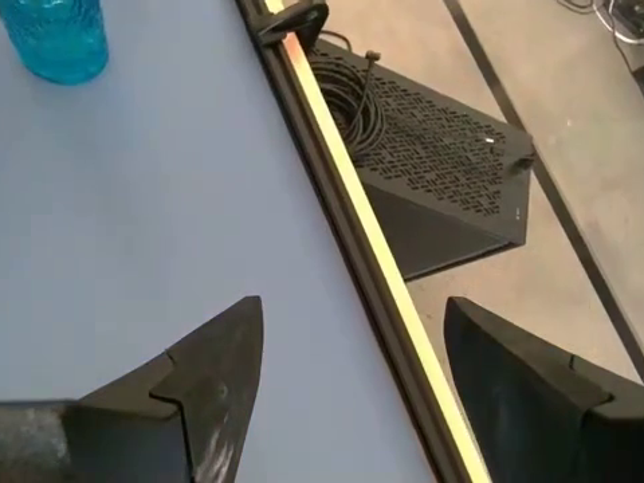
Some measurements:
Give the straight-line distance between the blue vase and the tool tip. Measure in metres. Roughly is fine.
It's 0.29 m.
